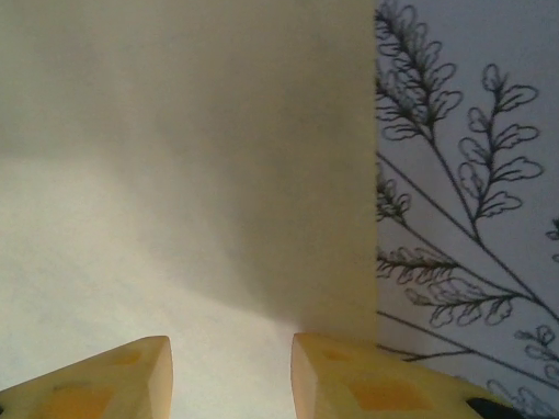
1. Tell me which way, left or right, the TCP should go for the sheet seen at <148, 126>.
left
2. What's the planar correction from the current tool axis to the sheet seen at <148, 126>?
left: 1.9 cm / up: 4.4 cm
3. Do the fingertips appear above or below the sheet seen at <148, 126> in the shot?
below
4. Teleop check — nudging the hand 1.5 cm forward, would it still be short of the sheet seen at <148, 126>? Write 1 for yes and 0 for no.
1
